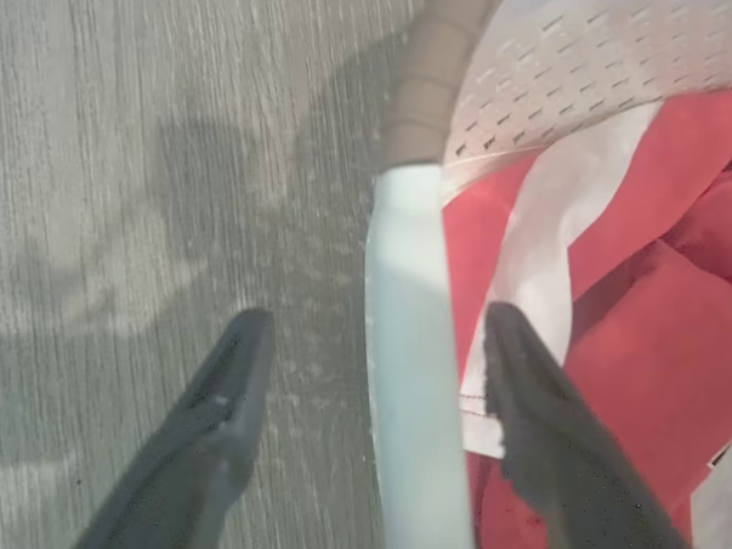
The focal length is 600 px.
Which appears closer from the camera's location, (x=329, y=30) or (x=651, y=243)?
(x=651, y=243)

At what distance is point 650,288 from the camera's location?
192mm

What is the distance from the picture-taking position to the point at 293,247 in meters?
0.23

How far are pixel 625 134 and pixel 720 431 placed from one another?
0.10 metres

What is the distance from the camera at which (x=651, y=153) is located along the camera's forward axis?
200mm

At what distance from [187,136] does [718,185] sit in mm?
195

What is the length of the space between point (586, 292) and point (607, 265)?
11 millimetres

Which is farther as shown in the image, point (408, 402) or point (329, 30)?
point (329, 30)

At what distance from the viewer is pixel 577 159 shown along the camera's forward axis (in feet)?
0.66

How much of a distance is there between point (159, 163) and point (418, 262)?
176mm

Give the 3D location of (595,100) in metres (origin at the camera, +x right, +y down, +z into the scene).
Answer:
(0.078, -0.059, 0.195)

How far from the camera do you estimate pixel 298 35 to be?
0.781ft

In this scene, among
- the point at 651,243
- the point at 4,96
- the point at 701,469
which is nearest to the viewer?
the point at 701,469

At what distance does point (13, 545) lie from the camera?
22.0cm

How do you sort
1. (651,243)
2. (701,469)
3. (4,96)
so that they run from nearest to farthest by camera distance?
1. (701,469)
2. (651,243)
3. (4,96)

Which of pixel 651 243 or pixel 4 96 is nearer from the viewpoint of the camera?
pixel 651 243

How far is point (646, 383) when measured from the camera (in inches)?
7.36

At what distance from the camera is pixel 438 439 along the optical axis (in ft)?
0.24

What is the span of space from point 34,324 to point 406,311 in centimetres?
19.1

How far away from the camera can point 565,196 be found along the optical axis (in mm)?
199

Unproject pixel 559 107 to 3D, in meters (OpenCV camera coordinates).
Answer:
(0.064, -0.056, 0.194)

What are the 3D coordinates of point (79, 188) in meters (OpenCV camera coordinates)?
(-0.106, -0.032, 0.225)

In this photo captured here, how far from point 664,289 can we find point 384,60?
140 millimetres
